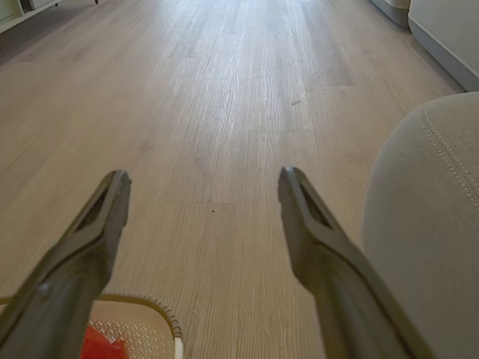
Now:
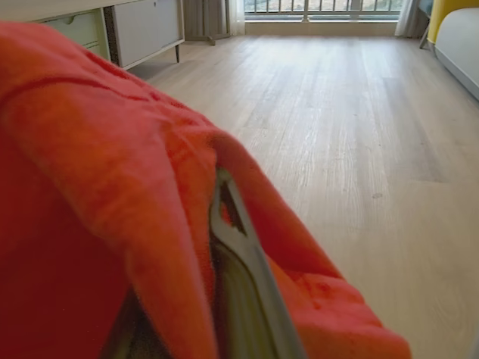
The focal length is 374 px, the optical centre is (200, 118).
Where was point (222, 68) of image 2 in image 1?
[144, 5]
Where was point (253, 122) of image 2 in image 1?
[179, 52]
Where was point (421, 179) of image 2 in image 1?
[334, 84]
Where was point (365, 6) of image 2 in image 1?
out of view
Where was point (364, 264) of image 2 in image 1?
[285, 158]
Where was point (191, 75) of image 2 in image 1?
[112, 14]
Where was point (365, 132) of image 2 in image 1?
[285, 50]
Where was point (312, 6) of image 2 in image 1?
out of view
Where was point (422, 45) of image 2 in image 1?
out of view
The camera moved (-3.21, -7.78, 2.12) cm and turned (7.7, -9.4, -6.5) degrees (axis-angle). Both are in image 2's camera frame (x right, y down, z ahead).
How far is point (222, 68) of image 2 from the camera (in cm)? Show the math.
Match in image 1: (144, 5)
Lens distortion: small
Corrected for the turn = (144, 5) rotated by (-7.7, 9.4, 6.5) degrees = (216, 57)
Disparity in y = 57 - 68 = -11 px
Pixels from centre = 57 - 118 = -61 px
Depth = (focal length × move down - pixels from centre × move ahead) / disparity = (374 × (-7.78) - (-61) × 2.12) / (-11) = (-2909.72 - (-129.32)) / (-11) = -2780.4 / (-11) = 252.8 cm
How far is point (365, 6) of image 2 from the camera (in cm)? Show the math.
Match in image 1: out of view, so can't triangulate
Depth by eye ≈ 356.7 cm
